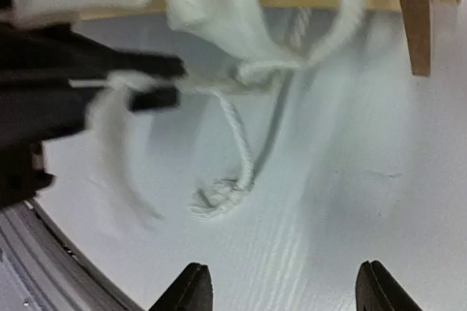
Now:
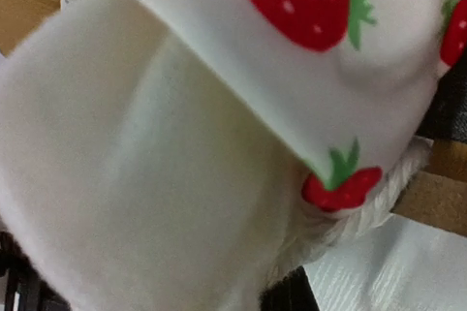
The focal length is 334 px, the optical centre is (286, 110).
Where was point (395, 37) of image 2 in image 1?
out of view
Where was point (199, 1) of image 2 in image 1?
out of view
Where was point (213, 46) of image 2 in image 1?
out of view
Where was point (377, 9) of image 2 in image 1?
out of view
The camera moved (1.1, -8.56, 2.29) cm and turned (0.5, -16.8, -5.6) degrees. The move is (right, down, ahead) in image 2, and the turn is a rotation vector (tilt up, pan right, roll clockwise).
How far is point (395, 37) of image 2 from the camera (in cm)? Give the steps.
In image 1: out of view, so can't triangulate
Estimated depth ≈ 6.2 cm
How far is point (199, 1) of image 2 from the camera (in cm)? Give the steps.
In image 1: out of view, so can't triangulate
Estimated depth ≈ 5.1 cm
